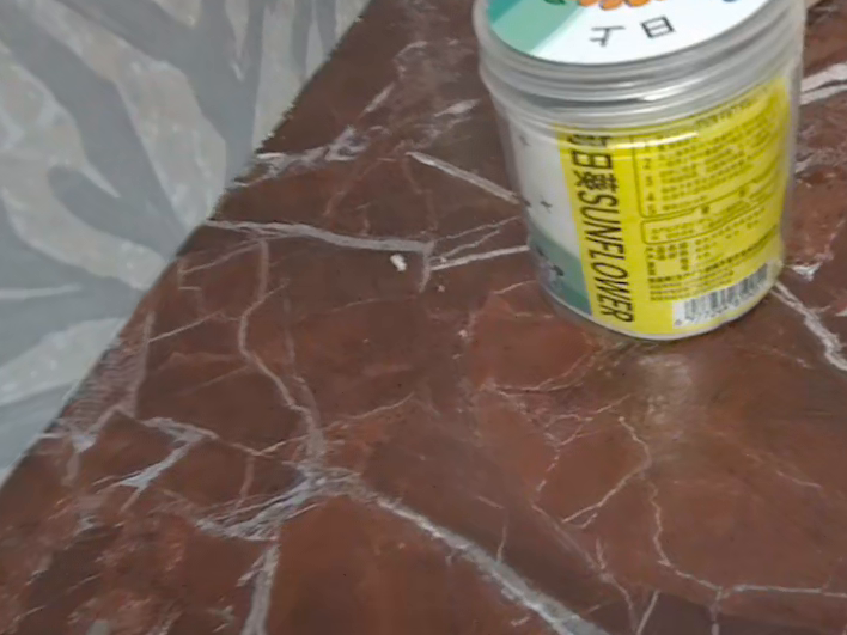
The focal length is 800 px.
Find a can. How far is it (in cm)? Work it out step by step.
Position in the image: (641, 123)
Opposite edges: (500, 121), (794, 121)
Apparent span = 794 - 500 = 294 px
Physical span ≈ 7.4 cm
Depth = focal length · physical span / apparent span = 800 · 7.4 / 294 = 20.1 cm
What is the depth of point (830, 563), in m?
0.188
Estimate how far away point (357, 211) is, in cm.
31.0
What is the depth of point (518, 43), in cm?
19.2
